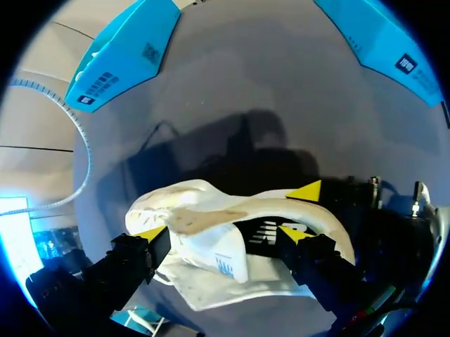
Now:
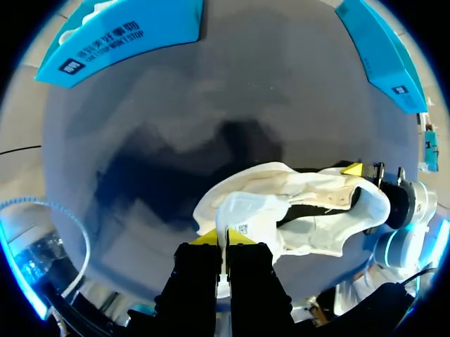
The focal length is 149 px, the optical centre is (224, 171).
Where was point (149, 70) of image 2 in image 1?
[128, 104]
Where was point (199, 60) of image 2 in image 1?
[154, 92]
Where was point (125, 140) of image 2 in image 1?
[113, 156]
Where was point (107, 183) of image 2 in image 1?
[103, 186]
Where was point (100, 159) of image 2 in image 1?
[101, 168]
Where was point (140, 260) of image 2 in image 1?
hidden
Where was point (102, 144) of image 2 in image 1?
[103, 157]
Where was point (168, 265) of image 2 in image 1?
hidden
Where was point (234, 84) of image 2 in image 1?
[173, 108]
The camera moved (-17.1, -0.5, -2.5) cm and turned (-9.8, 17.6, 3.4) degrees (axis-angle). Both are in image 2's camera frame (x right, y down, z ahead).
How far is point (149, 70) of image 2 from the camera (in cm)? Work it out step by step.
In image 1: (128, 104)
Lens distortion: too large to triangulate
Depth by eye ≈ 18.5 cm
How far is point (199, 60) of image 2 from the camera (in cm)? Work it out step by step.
In image 1: (154, 92)
Lens distortion: too large to triangulate
Depth by eye ≈ 18.5 cm
